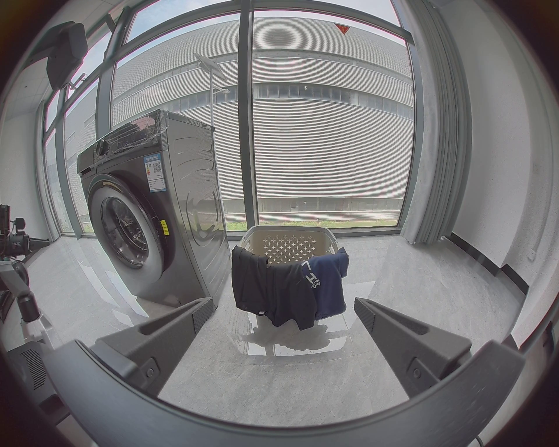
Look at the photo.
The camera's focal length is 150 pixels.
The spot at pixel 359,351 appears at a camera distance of 45.1 cm.
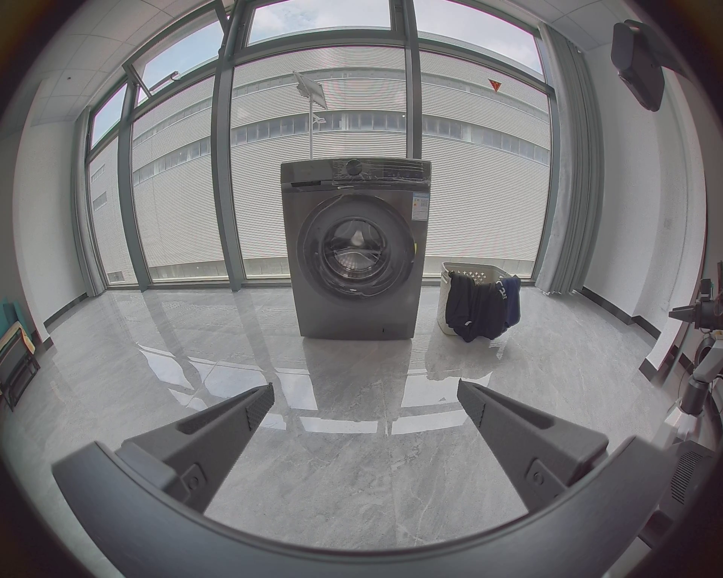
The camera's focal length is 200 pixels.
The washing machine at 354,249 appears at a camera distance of 83.1 cm.
